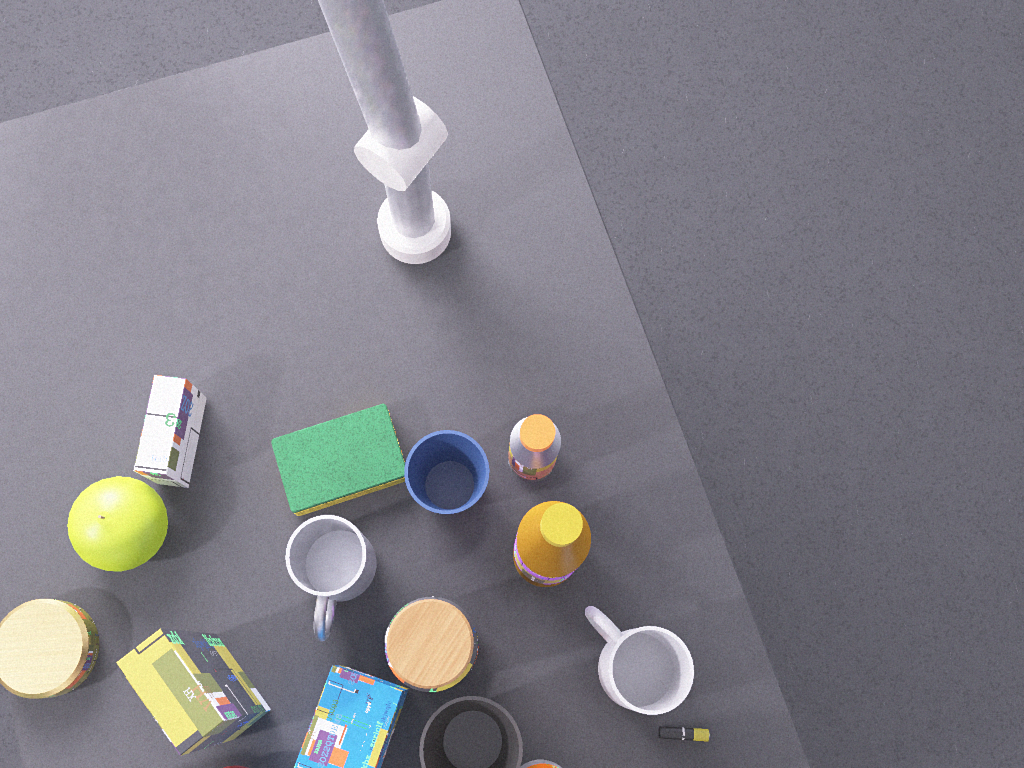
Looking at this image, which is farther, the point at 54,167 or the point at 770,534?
the point at 770,534

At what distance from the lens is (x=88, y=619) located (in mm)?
958

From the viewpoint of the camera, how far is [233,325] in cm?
104.6

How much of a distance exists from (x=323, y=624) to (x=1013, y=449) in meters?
1.226

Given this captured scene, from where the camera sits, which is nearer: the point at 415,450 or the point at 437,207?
the point at 415,450

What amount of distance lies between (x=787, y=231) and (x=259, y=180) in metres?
0.983

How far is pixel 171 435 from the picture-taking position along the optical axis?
3.094ft

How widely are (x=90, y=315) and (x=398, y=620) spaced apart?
1.517ft

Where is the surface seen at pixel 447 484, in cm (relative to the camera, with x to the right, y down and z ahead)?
(-6.1, 9.5, 100.7)

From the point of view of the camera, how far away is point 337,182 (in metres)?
1.086

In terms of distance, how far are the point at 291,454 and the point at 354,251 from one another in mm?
219

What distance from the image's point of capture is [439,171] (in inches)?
43.00

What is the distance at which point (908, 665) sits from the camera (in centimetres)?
159.1

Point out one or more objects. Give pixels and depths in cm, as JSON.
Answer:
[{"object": "box", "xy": [170, 431], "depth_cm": 94.4}, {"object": "can", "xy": [46, 648], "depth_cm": 93.2}]

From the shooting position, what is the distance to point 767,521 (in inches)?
64.57

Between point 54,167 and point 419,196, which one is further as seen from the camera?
point 54,167

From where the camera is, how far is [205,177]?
1085 millimetres

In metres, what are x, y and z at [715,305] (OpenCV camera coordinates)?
(0.329, -0.127, 1.727)
